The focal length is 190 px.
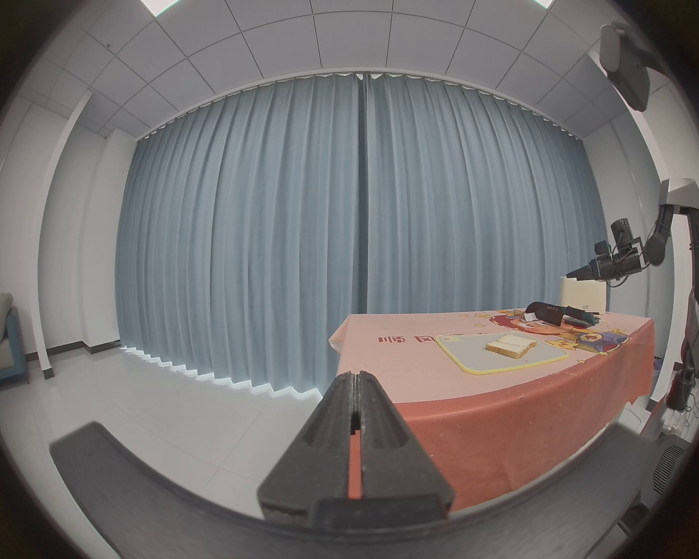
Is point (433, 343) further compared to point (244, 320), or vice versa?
point (244, 320)

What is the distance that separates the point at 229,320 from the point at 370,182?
1.472m

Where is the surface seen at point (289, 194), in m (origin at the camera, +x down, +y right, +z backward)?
(-0.616, -0.436, -1.302)

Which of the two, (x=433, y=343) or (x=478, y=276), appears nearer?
(x=433, y=343)

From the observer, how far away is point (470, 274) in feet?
4.070

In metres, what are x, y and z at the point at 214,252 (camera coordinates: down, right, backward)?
(-0.204, -1.065, -1.319)

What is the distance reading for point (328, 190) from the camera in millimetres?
1244

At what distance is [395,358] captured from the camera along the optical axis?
33.8 cm

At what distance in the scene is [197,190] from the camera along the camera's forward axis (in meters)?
1.308

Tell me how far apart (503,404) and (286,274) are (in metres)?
1.333

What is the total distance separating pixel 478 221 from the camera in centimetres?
122.6

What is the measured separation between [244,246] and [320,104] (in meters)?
1.383

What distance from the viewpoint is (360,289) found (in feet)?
4.194

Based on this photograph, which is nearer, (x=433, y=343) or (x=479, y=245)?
(x=433, y=343)

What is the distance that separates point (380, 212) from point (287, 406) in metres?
1.501

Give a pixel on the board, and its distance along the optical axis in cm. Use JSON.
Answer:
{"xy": [465, 352], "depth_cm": 32.8}

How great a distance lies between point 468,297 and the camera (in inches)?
48.87

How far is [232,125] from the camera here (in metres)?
1.312
